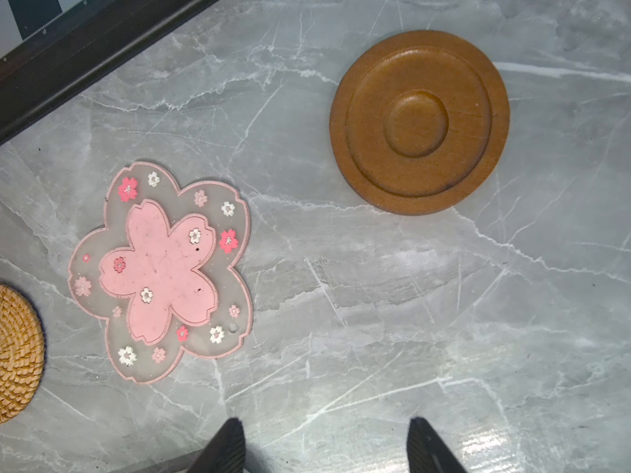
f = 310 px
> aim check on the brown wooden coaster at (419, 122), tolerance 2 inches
Nope
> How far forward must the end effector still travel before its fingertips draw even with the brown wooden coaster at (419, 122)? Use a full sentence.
Moving straight along its axis, the tool tip reaches the level of the brown wooden coaster at (419, 122) after 15 centimetres.
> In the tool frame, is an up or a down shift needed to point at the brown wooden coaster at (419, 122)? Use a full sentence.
To aim directly at the brown wooden coaster at (419, 122), the end effector must shift, in its own frame, up.
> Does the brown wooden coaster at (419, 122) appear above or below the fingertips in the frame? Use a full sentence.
The brown wooden coaster at (419, 122) appears above the fingertips in the frame.
